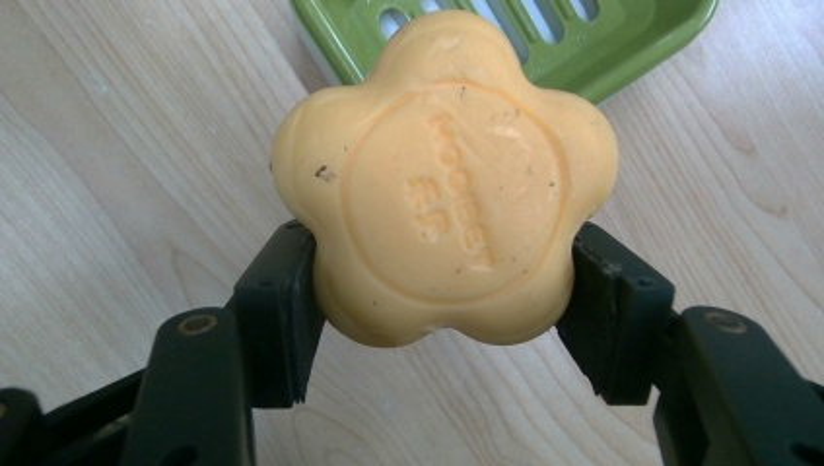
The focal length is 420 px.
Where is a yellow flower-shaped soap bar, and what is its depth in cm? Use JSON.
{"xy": [444, 164], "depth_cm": 6.4}
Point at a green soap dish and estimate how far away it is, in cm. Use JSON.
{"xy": [591, 43], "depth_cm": 14.9}
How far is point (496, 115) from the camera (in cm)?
6.2
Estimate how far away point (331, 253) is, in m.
0.071
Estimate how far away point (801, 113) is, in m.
0.188
